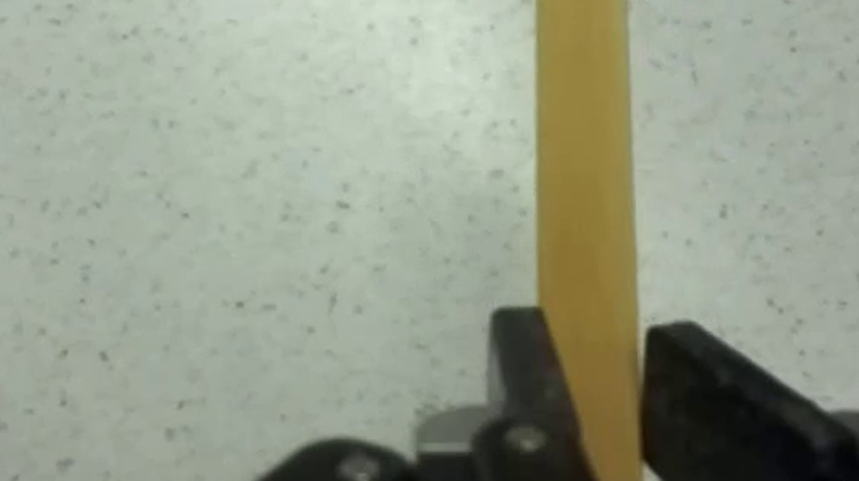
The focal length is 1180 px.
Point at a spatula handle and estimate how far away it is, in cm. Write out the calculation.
Position in the image: (585, 28)
Edge pixels: (535, 133), (630, 130)
Span in the image = √((630 − 535)² + (133 − 130)²) = 95 px
Real span ≈ 1.3 cm
Depth = focal length × real span ÷ span in the image = 1180 × 1.3 ÷ 95 = 16.1 cm
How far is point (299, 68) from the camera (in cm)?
27.4
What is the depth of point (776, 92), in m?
0.27
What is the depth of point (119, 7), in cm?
27.9
